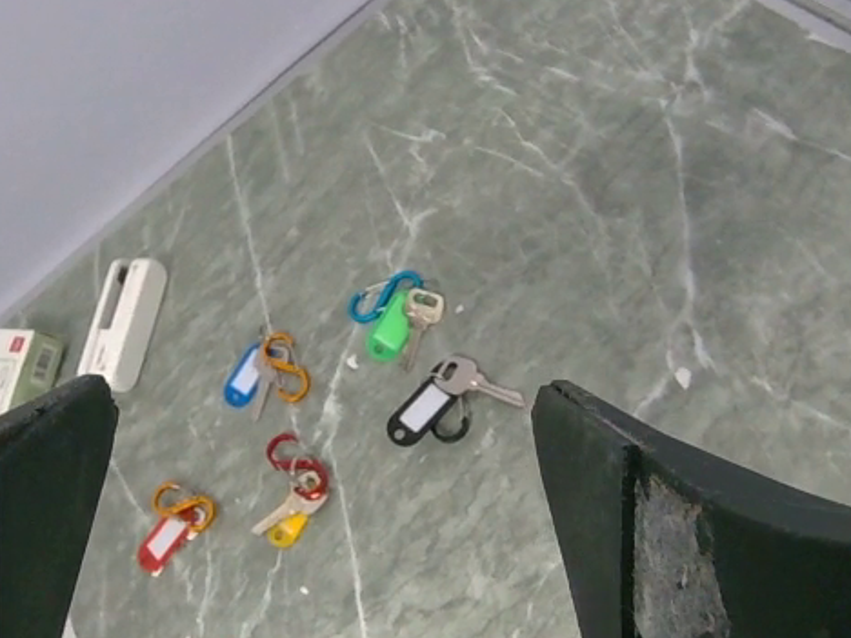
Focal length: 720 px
Prompt: How far left/right must the TCP travel to sit in line with the black tag @ (422, 409)? No need to be exact.
Response: 0.04 metres to the right

Prompt: Is the fingertip distance to the small blue tag @ (242, 375) shorter than 0.16 metres? (yes/no)
Response: no

Prompt: How far ahead of your fingertips is the red tag @ (168, 538), counting only the way the gripper faces? No need to be exact.
Response: approximately 0.10 metres

Prompt: tcp to the black tag @ (422, 409) along the approach axis, how far
No need to be exact.
Response: approximately 0.14 metres

Prompt: how far from the yellow tag @ (297, 522) are the gripper tips right now
No need to be exact.
Response: approximately 0.30 metres

Prompt: In which direction and by how much should the end effector translate sideways to align with the green tag @ (390, 328)? No need to be exact.
Response: 0.03 metres to the right

Prompt: how far left-right is the red tag @ (168, 538) relative to the hand
No need to be exact.
Response: 0.12 metres to the left

Prompt: After a 0.1 metres push forward along its pointing axis, is the end effector still shy of the green tag @ (390, 328)? (yes/no)
Response: yes

